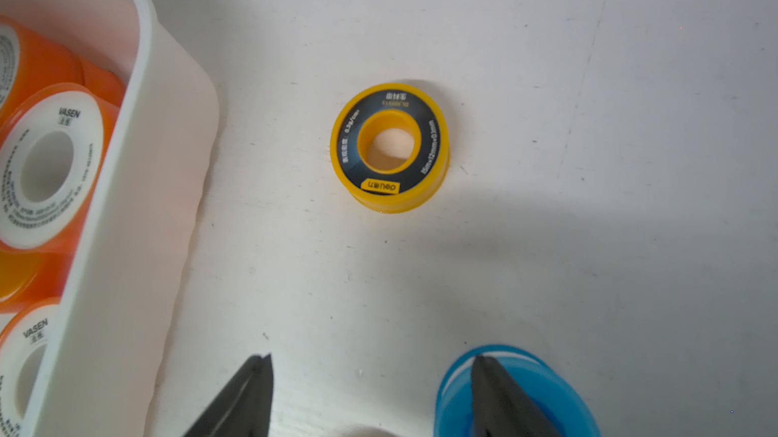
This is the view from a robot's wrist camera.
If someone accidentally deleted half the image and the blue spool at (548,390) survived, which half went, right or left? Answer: left
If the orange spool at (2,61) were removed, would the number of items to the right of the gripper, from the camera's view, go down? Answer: no
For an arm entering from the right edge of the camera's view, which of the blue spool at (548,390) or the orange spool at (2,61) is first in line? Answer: the blue spool
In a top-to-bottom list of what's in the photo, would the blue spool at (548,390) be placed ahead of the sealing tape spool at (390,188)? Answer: no
